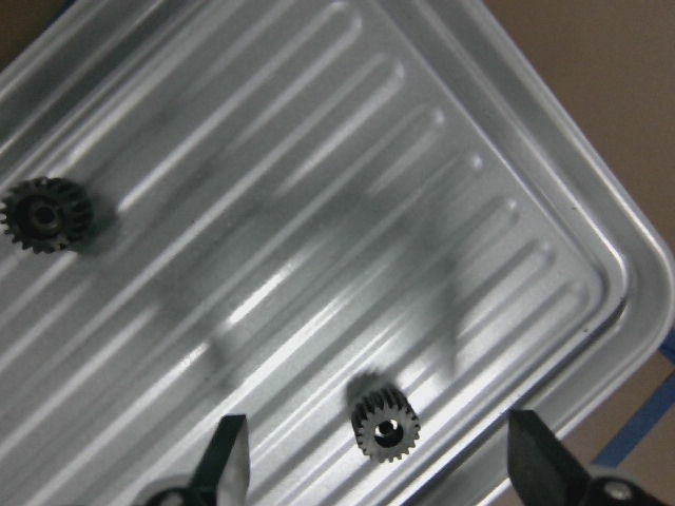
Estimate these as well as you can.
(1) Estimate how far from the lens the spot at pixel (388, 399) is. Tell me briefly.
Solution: The range from the camera to the spot at pixel (388, 399) is 16.7 cm.
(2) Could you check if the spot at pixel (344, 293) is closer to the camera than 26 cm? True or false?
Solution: true
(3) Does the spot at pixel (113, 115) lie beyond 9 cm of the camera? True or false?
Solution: true
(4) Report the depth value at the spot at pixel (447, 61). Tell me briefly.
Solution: The z-distance from the camera to the spot at pixel (447, 61) is 15.8 cm.
